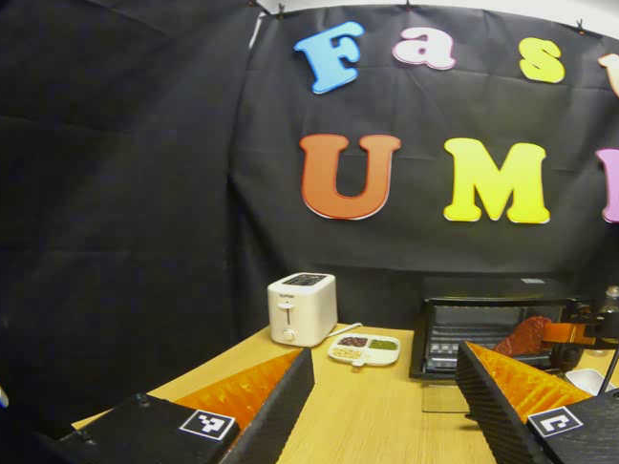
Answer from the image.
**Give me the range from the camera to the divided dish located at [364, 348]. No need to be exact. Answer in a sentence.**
In this image, the depth of the divided dish located at [364, 348] is roughly 619 millimetres.

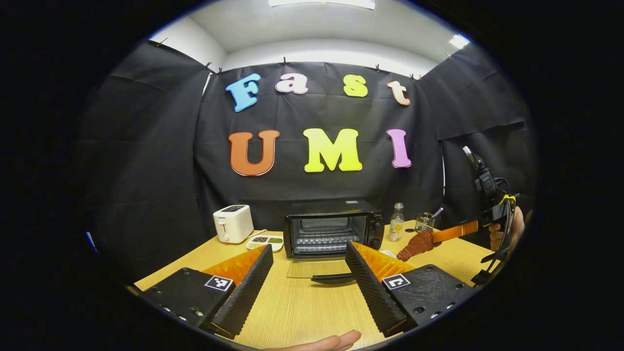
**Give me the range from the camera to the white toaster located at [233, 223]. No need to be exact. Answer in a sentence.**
In this image, the depth of the white toaster located at [233, 223] is roughly 559 millimetres.

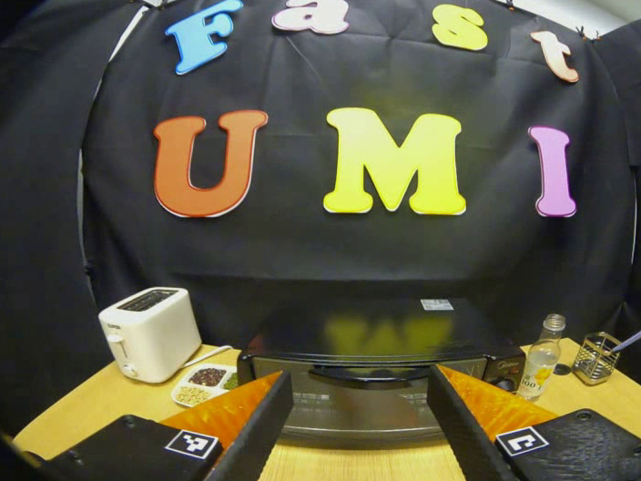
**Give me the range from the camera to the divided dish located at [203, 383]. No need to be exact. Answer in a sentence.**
In this image, the depth of the divided dish located at [203, 383] is roughly 438 millimetres.

